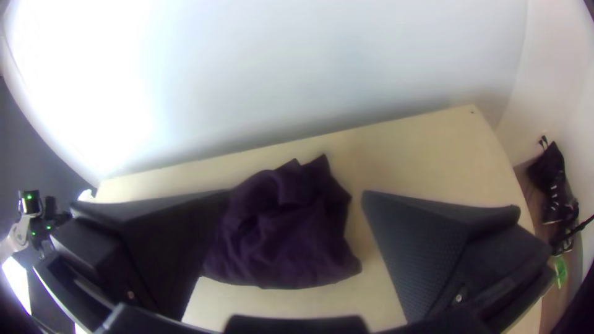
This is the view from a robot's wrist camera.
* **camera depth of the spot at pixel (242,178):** 0.366 m
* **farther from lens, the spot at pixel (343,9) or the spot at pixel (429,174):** the spot at pixel (343,9)
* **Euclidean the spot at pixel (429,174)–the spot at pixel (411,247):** 0.248 m
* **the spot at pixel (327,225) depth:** 0.218 m
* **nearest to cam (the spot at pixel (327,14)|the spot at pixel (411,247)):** the spot at pixel (411,247)
